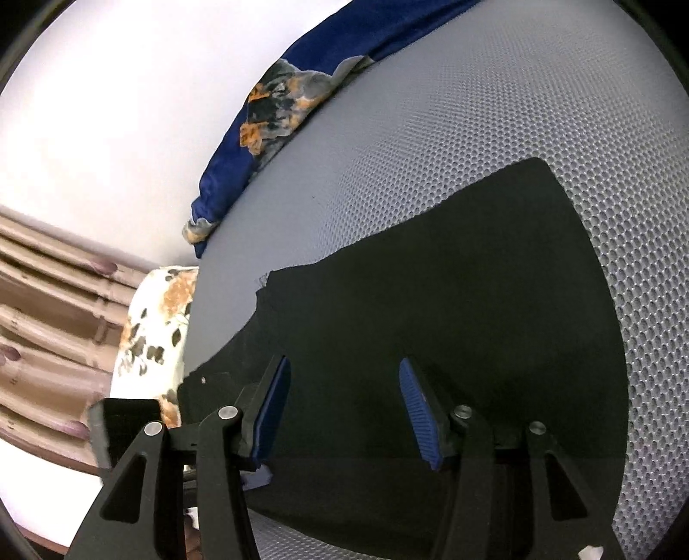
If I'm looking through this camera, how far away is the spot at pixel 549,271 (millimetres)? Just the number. 104
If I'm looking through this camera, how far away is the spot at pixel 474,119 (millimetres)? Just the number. 154
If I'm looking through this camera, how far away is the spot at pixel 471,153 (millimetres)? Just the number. 153
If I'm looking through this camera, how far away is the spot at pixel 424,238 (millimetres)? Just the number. 166
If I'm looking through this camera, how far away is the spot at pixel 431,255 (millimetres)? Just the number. 158
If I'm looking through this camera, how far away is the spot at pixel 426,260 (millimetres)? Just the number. 160
